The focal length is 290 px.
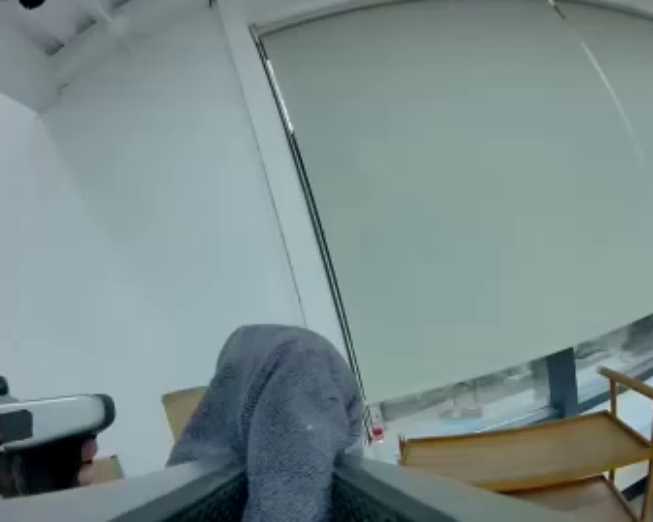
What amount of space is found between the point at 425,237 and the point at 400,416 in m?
0.951

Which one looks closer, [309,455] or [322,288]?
[309,455]

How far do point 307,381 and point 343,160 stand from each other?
4.066ft

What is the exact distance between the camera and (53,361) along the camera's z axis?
98.5 cm

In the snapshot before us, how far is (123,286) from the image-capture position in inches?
39.69

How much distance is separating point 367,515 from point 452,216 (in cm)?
123.2

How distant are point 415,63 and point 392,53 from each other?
0.123 metres

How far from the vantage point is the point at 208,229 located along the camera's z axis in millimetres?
1013

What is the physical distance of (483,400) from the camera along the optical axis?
1367 millimetres

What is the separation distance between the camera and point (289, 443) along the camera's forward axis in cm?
8.0

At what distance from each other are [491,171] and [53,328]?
211.3 centimetres

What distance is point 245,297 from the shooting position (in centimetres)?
95.7

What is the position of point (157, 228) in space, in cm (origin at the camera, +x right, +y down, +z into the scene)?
(-65.3, -14.7, 103.7)

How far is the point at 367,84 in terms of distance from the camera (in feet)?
4.248

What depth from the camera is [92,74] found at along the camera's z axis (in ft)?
4.087

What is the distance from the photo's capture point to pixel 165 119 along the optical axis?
112.7cm

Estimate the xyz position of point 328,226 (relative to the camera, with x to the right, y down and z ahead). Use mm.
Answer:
(8, -143, 1193)

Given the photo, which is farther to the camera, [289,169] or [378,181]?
[378,181]

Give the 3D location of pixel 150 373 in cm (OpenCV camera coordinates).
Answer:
(-68.0, 41.7, 93.7)

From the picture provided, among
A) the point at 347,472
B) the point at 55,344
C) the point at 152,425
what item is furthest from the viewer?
the point at 55,344

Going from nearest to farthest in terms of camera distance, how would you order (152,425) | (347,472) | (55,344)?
(347,472)
(152,425)
(55,344)

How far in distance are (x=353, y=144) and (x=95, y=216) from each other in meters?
1.174

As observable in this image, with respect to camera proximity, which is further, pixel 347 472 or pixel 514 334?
pixel 514 334
